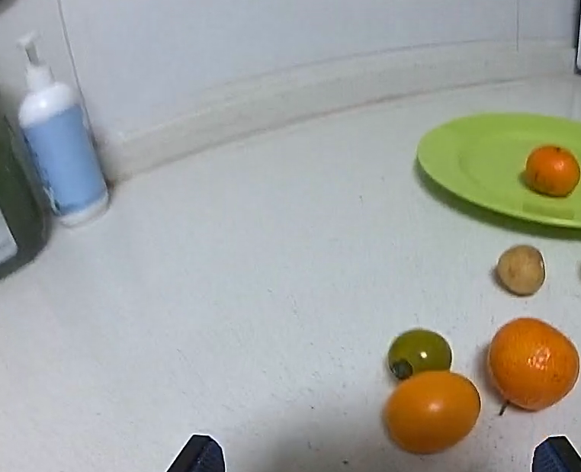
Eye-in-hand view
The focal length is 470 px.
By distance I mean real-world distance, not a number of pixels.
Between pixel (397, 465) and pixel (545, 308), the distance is 126 millimeters.
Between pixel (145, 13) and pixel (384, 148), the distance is 289 millimeters.
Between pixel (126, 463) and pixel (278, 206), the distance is 230 millimeters.
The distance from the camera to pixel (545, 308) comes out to 227 millimeters.
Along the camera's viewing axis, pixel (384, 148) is 441 millimeters out.
